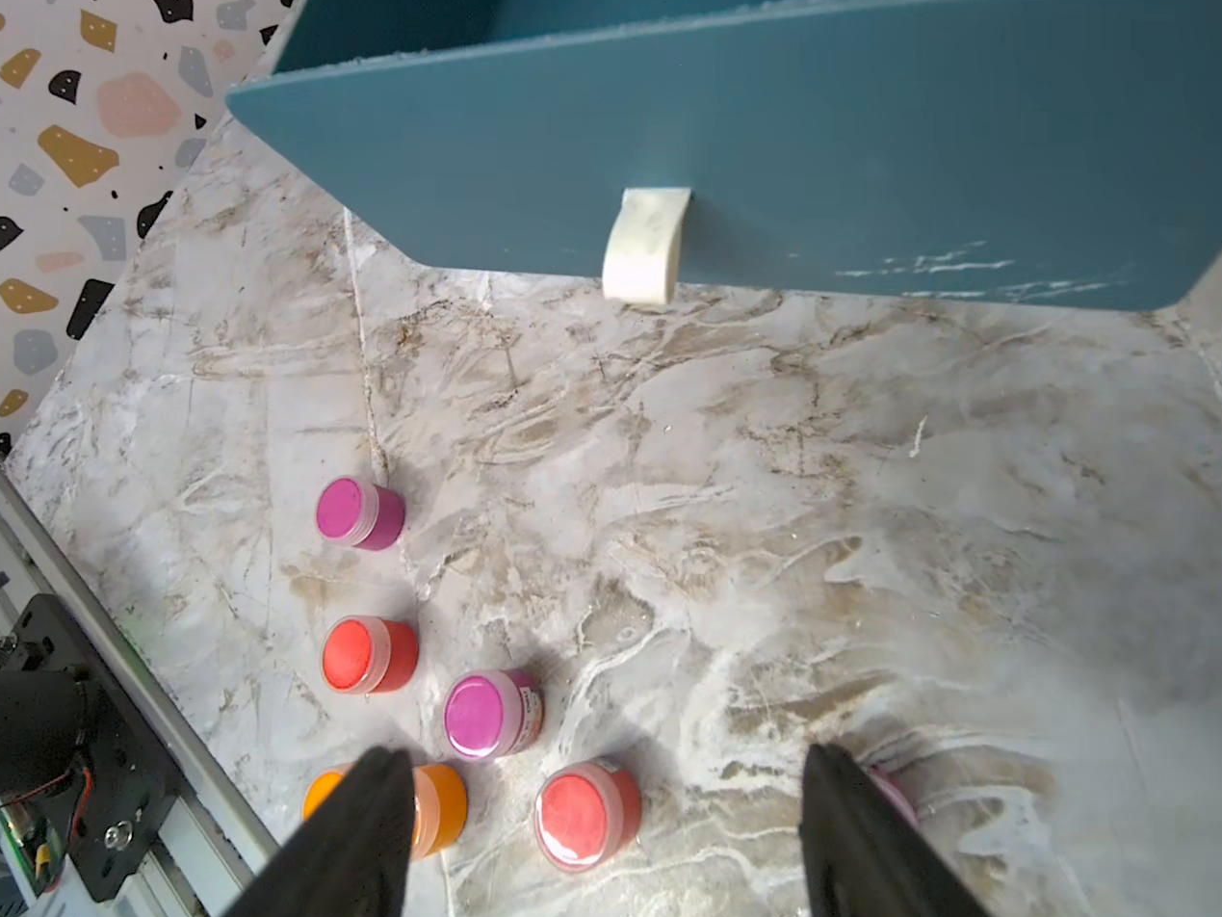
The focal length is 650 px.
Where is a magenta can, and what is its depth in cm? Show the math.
Position in the image: (360, 510)
Opposite edges: (318, 504), (403, 523)
Size in the image = sqrt((403 - 318)^2 + (523 - 504)^2) = 87 px
Physical size: about 4.4 cm
Depth = focal length * physical size / size in the image = 650 * 4.4 / 87 = 32.9 cm
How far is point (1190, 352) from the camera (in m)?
0.245
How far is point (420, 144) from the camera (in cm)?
13.3
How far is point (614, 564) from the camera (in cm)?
30.6
